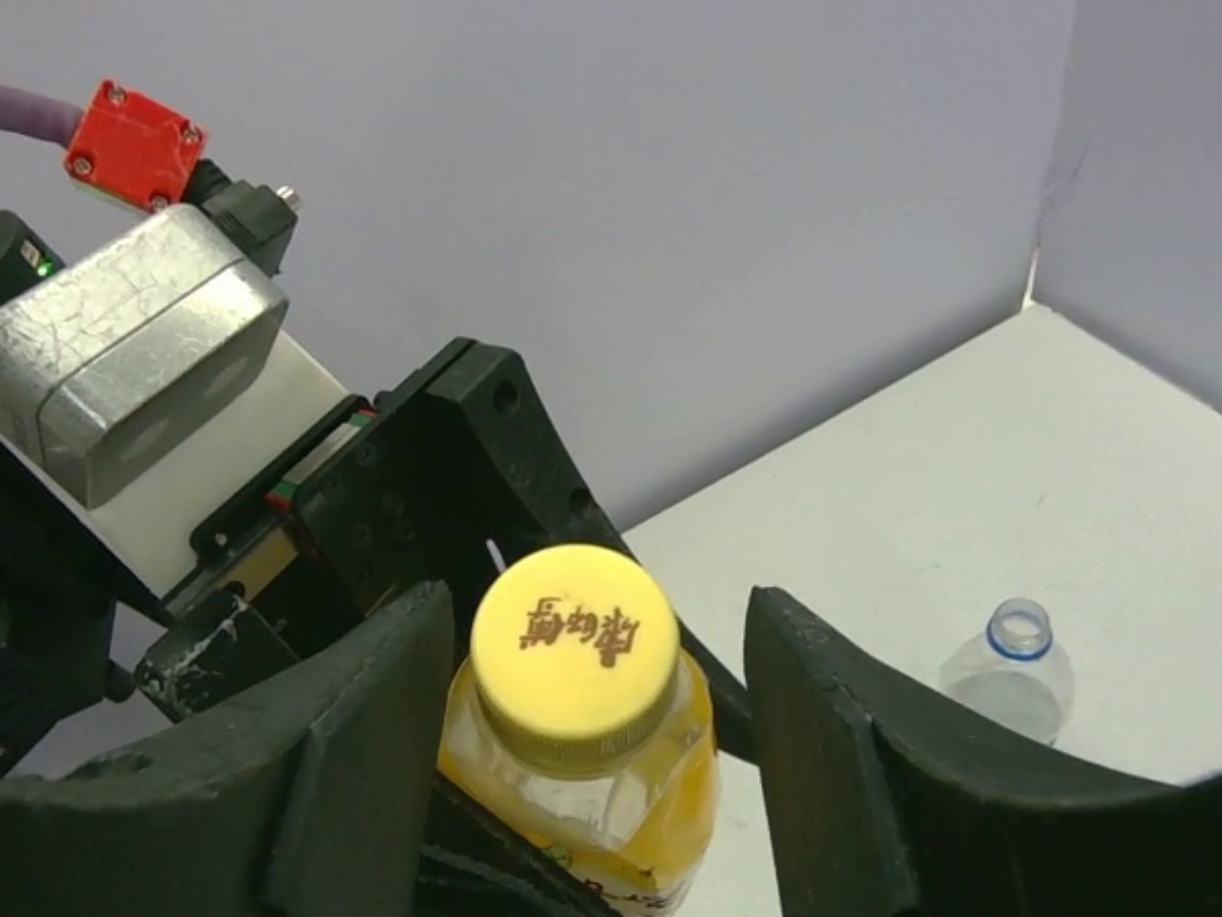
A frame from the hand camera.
Suppose someone insists the bottle @ column 1005, row 677 is not closer to the camera than the yellow cap @ column 573, row 636. Are they wrong or right? right
If a cord tied at the lens exactly reached the bottle @ column 1005, row 677, would it be too short for the yellow cap @ column 573, row 636? no
Were the bottle @ column 1005, row 677 exchanged with an item placed at the very middle of the picture, in which direction, right or left, would the item be carried? right
Which half, top or bottom, does the bottle @ column 1005, row 677 occupy after the frame is given a three-quarter turn clockwise? top
